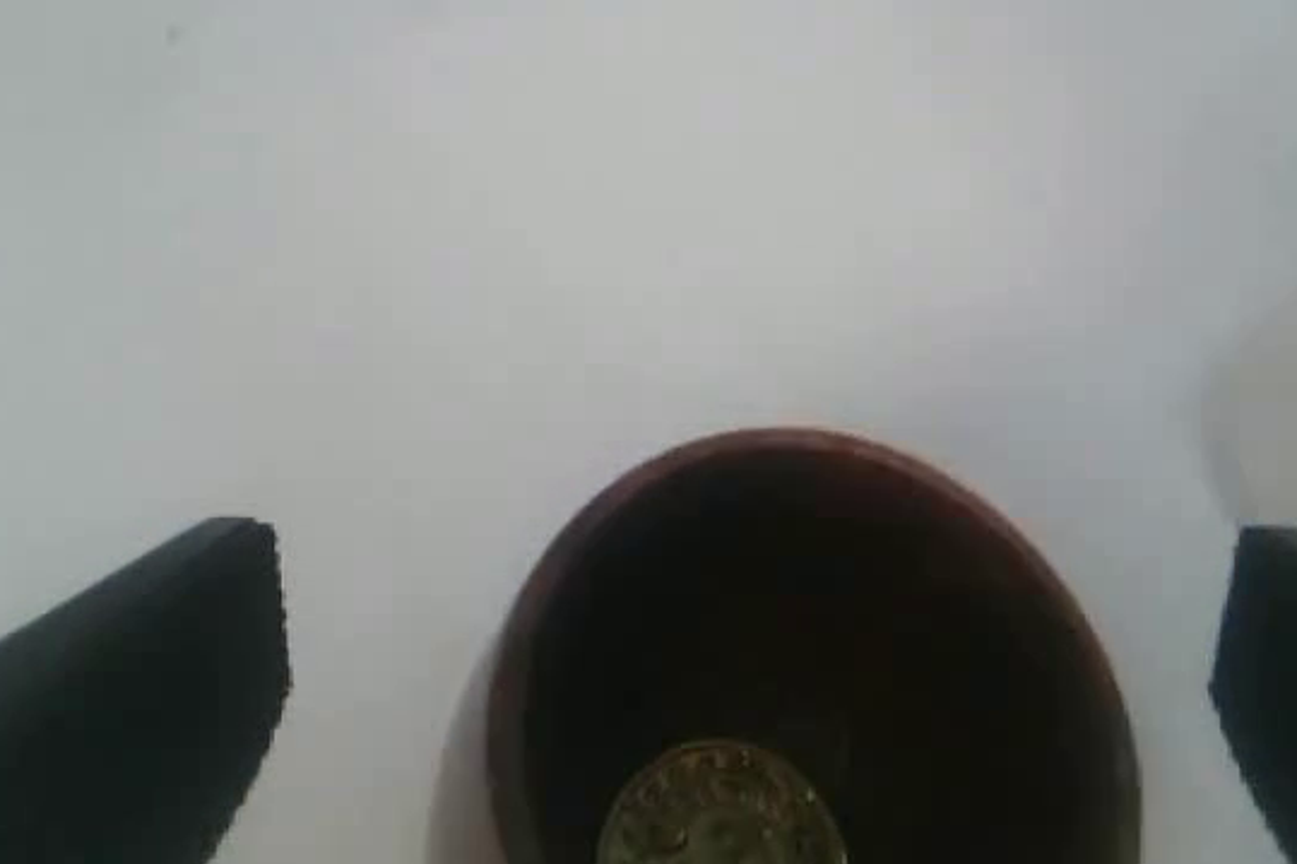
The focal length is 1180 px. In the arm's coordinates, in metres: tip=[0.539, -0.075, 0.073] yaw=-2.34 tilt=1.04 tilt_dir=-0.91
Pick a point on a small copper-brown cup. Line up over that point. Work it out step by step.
Small copper-brown cup: at (795, 590)
Going straight down, the gripper lands at: (629, 792)
Error right in the picture ~ 0.015 m
Error up in the picture ~ 0.017 m
Picture right, in the arm's axes = (cos(yaw), sin(yaw)) = (cos(-2.34), sin(-2.34)) = (-0.696, -0.718)
Picture up, in the arm's axes = (-sin(yaw), cos(yaw)) = (0.718, -0.696)
Move = error right * picture right + error up * picture up = 0.015 * (-0.696, -0.718) + 0.017 * (0.718, -0.696) = (0.002, -0.023) m
Goal = tip + move = (0.539, -0.075) + (0.002, -0.023) = (0.541, -0.098) m
Length of the move = sqrt(0.002**2 + (-0.023)**2) = 0.023 m
Lined up before the move (within 0.02 m)? 0.023 >= 0.02, so no
